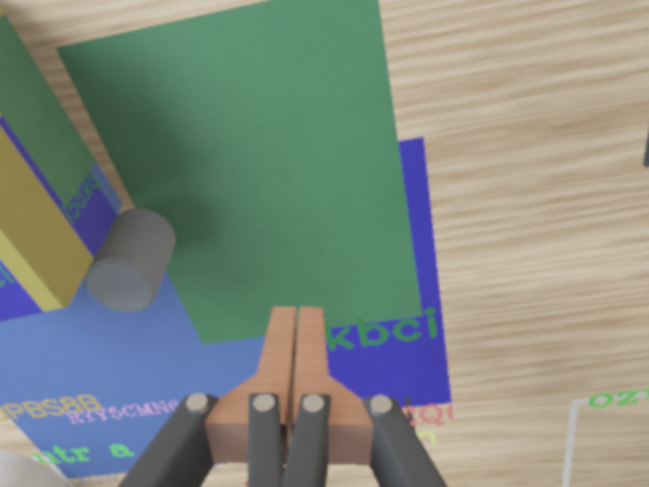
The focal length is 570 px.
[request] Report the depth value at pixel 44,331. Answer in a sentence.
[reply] The distance from the camera to pixel 44,331 comes out to 22.8 centimetres.
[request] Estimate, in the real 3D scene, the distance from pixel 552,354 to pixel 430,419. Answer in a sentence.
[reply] The distance from pixel 552,354 to pixel 430,419 is 6.3 centimetres.
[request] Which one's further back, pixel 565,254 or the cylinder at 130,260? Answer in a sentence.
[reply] Out of pixel 565,254 and the cylinder at 130,260, the one further from the camera is pixel 565,254.
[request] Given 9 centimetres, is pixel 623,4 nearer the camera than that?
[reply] no
